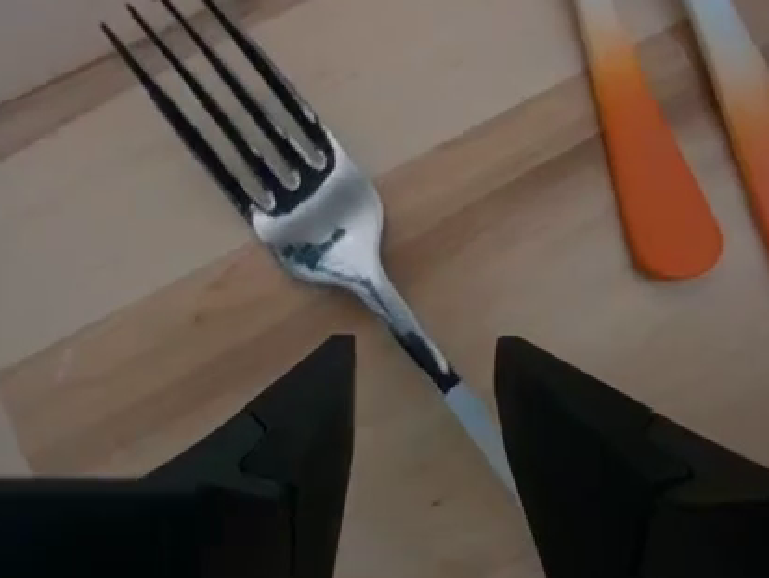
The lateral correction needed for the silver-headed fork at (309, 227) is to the left.
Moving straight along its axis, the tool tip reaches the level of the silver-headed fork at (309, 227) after 3 cm.
